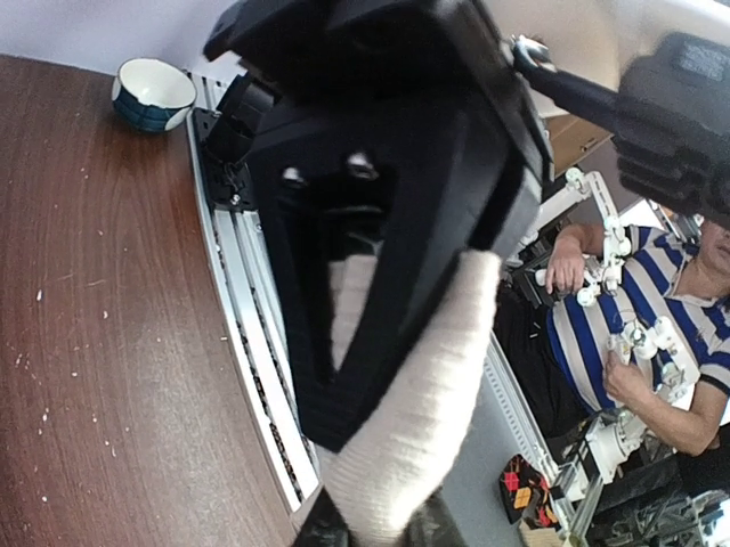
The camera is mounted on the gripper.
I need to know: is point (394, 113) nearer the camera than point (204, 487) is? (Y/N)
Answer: Y.
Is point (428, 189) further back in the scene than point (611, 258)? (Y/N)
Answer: N.
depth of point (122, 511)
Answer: 0.209m.
